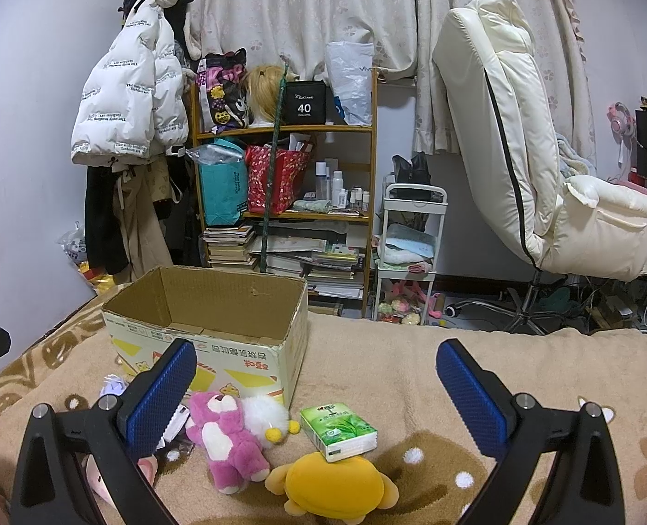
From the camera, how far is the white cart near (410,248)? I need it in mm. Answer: The white cart near (410,248) sits about 920 millimeters away.
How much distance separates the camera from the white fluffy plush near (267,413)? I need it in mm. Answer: 251 millimeters from the camera.
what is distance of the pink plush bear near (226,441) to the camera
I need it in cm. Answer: I'd say 22.2 centimeters.
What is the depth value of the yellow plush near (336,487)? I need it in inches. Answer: 7.3 inches from the camera.
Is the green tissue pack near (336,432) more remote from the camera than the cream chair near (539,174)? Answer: No
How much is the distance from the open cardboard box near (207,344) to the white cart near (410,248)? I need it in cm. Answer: I'd say 78.8 centimeters.
